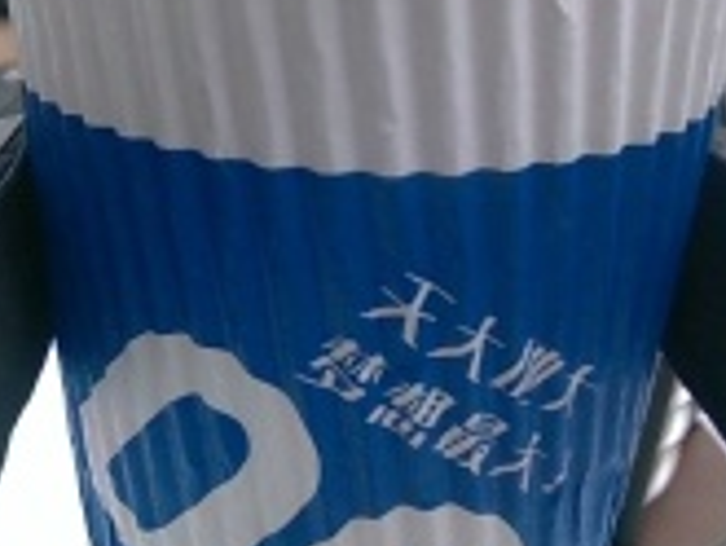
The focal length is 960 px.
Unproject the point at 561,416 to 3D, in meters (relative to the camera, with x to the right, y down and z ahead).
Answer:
(0.016, 0.011, 0.080)

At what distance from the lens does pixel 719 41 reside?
0.075 metres

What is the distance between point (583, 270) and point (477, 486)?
0.77 inches

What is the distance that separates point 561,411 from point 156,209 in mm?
36

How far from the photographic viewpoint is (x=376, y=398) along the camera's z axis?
0.074 meters

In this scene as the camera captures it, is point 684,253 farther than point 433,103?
Yes

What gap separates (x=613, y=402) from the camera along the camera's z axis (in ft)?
0.280

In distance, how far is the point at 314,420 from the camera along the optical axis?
0.075m

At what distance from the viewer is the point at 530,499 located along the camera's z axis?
3.26 inches

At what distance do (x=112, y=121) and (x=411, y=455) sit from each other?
0.035 metres

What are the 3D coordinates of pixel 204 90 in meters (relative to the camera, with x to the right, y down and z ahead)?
(-0.011, -0.013, 0.064)

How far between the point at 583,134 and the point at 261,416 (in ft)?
0.106

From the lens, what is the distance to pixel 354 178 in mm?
66

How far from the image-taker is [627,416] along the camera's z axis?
0.293ft

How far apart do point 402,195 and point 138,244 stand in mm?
22

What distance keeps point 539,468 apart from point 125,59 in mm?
47

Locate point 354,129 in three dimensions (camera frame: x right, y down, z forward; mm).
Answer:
(-1, -10, 64)

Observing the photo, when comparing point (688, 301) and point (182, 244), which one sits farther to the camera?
point (688, 301)

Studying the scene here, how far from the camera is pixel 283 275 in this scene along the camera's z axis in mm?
70

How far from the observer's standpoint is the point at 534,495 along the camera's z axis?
0.271 ft
